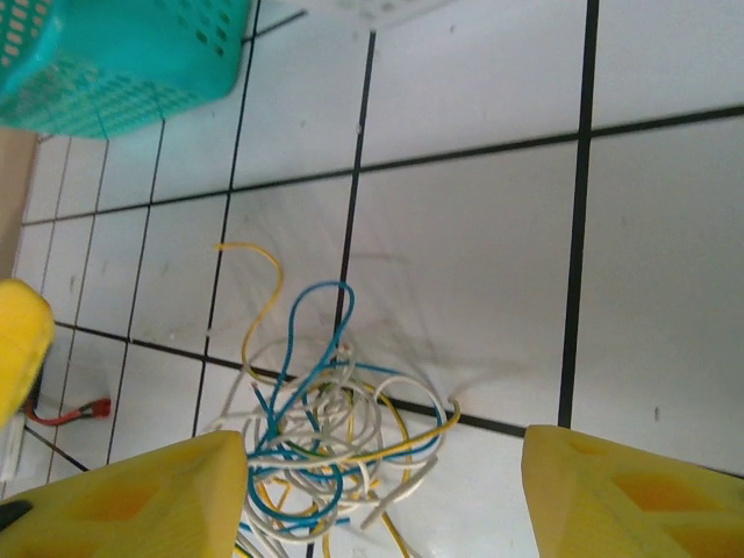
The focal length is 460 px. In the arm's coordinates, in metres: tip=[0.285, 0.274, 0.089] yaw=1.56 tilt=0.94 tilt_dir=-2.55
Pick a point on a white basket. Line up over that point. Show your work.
White basket: pixel (391, 16)
Where the gripper would land: (522, 433)
Gap right in the image ≈ -0.031 m
Gap up in the image ≈ 0.173 m
Image right, in the arm's axes = (cos(yaw), sin(yaw)) = (cos(1.56), sin(1.56)) = (0.011, 1.000)
Image up, in the arm's axes = (-sin(yaw), cos(yaw)) = (-1.000, 0.011)
Move = gap right · image right + gap up · image up = -0.031 · (0.011, 1.000) + 0.173 · (-1.000, 0.011) = (-0.173, -0.029) m
Target = tip + move = (0.285, 0.274) + (-0.173, -0.029) = (0.112, 0.245) m
Length of the move = √((-0.173)² + (-0.029)²) = 0.175 m
Lined up before moving (within 0.02 m)? 0.175 ≥ 0.02, so no
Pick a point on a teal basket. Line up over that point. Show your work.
Teal basket: pixel (94, 69)
Where the gripper would land: (522, 433)
Gap right in the image ≈ -0.167 m
Gap up in the image ≈ 0.176 m
Image right, in the arm's axes = (cos(yaw), sin(yaw)) = (cos(1.56), sin(1.56)) = (0.011, 1.000)
Image up, in the arm's axes = (-sin(yaw), cos(yaw)) = (-1.000, 0.011)
Move = gap right · image right + gap up · image up = -0.167 · (0.011, 1.000) + 0.176 · (-1.000, 0.011) = (-0.178, -0.165) m
Target = tip + move = (0.285, 0.274) + (-0.178, -0.165) = (0.107, 0.109) m
Length of the move = √((-0.178)² + (-0.165)²) = 0.243 m
Lined up before moving (within 0.02 m)? 0.243 ≥ 0.02, so no
